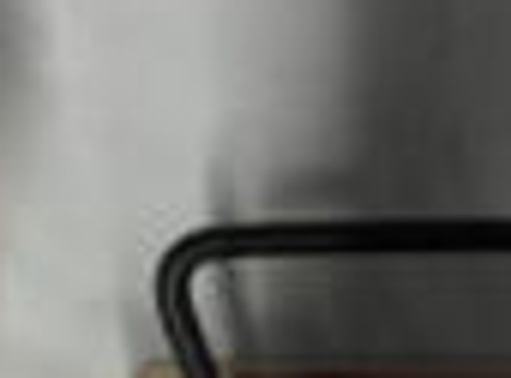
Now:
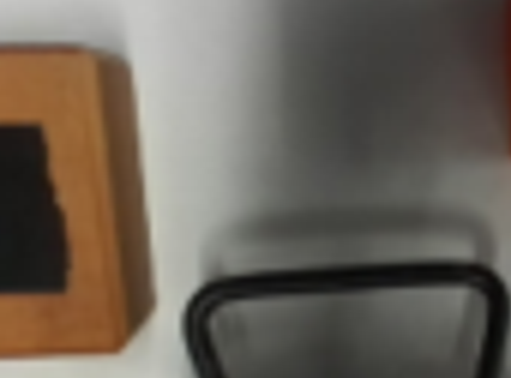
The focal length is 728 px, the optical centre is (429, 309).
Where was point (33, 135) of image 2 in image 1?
out of view
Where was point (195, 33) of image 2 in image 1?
out of view
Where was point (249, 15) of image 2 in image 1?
out of view
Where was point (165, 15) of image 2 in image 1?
out of view
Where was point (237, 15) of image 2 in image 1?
out of view
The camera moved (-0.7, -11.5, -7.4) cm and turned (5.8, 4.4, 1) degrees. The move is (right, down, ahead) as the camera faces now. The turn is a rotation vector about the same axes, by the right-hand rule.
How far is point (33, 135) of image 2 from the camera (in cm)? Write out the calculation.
Match in image 1: out of view, so can't triangulate
Depth: about 20.7 cm
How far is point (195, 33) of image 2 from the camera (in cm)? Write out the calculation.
Match in image 1: out of view, so can't triangulate
Depth: about 23.9 cm
